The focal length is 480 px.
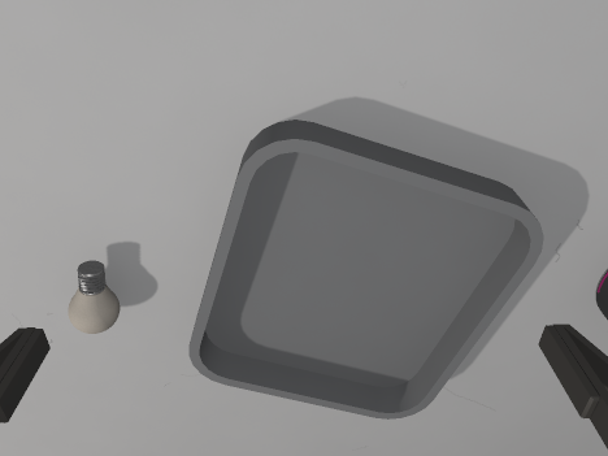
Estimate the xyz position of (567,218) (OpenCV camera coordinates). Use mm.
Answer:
(121, -4, 220)

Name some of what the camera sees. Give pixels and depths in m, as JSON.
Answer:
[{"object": "bulb", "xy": [92, 300], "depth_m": 0.222}, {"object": "tray", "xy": [356, 272], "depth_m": 0.233}]

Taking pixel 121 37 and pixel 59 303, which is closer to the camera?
pixel 121 37

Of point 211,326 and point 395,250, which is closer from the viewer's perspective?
point 395,250

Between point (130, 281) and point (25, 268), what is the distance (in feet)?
0.169

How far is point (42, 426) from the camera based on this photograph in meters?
0.304

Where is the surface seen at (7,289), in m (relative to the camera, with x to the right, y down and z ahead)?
(-0.152, 0.031, 0.242)

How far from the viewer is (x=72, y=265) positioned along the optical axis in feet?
0.769

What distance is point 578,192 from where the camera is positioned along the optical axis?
21.3cm

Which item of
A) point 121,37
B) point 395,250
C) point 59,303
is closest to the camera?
point 121,37

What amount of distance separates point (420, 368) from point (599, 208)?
4.84 inches

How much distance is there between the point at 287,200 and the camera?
21.1cm

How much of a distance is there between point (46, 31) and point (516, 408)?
314 mm

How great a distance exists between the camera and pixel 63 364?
0.895ft

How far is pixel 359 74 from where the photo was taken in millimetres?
185

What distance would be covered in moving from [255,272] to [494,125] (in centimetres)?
12.5

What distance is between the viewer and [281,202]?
0.695ft

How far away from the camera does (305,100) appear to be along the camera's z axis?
0.190m
